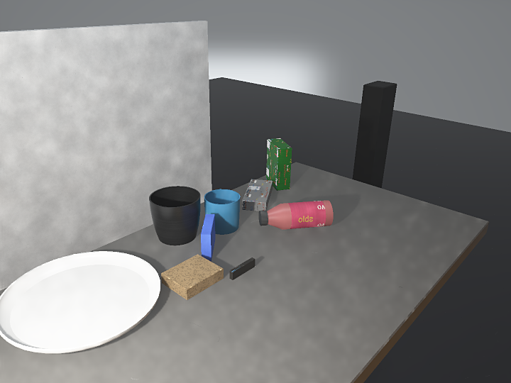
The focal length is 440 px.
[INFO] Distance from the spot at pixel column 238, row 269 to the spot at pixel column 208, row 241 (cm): 7.4
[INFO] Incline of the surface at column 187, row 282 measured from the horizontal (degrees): 0
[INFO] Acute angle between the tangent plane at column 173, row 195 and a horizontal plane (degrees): 87
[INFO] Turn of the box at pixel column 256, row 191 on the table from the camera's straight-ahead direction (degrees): 8
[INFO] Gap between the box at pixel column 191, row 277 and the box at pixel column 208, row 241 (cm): 0.9
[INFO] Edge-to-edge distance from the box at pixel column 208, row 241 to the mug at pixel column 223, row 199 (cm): 1.7
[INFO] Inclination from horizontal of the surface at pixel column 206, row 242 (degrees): 90
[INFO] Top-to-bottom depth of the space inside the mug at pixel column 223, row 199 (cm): 6.2
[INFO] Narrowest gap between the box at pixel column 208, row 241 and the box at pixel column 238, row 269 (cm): 5.8
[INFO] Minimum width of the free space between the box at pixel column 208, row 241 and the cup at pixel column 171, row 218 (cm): 1.3
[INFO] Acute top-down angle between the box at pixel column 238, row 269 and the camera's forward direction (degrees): 42
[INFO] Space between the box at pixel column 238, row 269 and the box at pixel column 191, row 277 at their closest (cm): 1.0
